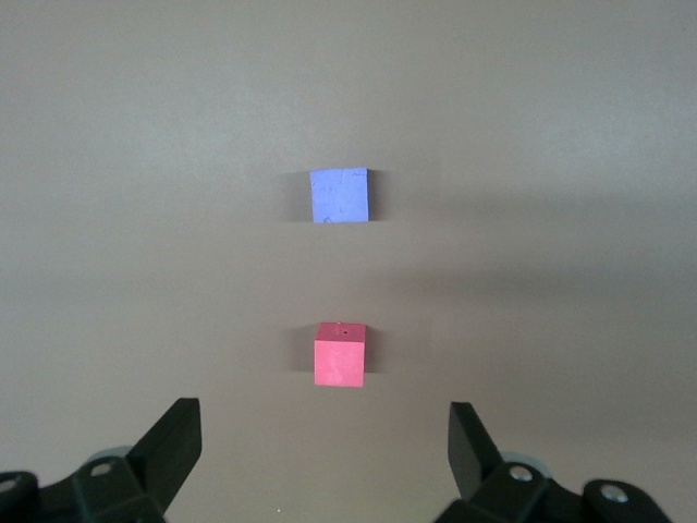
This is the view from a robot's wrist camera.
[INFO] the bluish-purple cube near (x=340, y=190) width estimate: 6.0 cm
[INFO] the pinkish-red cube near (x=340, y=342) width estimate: 5.9 cm
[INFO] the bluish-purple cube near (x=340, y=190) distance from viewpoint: 46.3 cm
